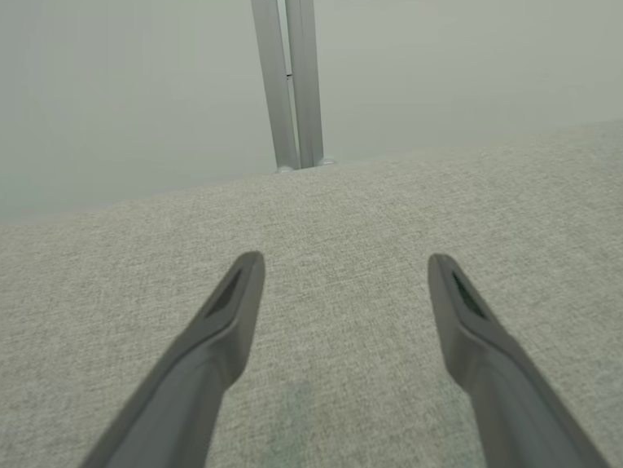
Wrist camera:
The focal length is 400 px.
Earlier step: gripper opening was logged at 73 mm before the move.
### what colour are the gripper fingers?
Grey

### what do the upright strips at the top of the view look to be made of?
They look like metal.

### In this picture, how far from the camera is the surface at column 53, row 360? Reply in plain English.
Estimated at 14.8 cm.

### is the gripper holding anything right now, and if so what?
No, there's nothing between its fingers.

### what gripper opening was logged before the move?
The logged opening was 73 mm.

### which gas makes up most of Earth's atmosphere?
Nitrogen

